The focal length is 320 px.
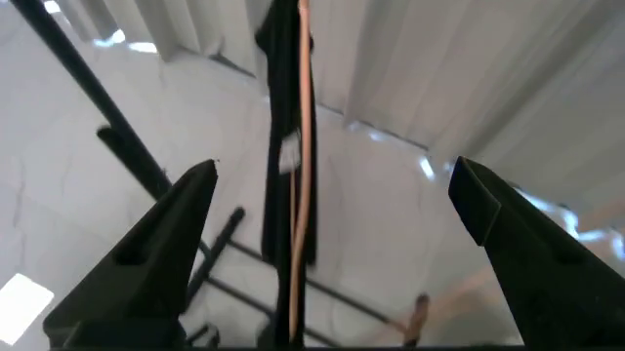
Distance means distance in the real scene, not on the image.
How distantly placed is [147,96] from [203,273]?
84.8 centimetres

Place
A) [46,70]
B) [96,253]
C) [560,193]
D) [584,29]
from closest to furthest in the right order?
[584,29] → [96,253] → [560,193] → [46,70]

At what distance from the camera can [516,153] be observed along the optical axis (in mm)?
1158

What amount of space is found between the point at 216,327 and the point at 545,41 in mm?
1249

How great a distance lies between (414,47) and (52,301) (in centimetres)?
141.8

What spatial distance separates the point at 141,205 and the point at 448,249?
1157 millimetres

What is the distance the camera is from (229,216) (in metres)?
1.175

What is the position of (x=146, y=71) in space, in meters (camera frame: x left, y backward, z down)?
(0.761, -1.462, -0.487)

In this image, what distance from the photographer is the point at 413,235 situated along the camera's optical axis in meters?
1.192

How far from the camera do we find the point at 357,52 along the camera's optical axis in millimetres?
1085

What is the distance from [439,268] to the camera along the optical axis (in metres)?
1.142

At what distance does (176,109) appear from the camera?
1.381m

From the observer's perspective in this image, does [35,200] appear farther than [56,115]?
No

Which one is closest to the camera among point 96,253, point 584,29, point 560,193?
point 584,29

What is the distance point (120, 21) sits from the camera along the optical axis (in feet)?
4.650

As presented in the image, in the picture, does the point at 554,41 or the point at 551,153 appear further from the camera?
the point at 551,153

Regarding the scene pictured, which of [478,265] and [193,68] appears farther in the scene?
[193,68]

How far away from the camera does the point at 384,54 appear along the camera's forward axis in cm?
108.8

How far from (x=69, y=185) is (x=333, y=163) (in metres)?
1.015

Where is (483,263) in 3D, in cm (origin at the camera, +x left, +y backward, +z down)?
(-63.8, -115.9, 32.3)

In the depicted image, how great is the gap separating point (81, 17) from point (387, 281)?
171.6cm

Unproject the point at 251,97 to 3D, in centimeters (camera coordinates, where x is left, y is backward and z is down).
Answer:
(26.7, -143.4, -35.4)

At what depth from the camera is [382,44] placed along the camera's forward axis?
105.2 cm
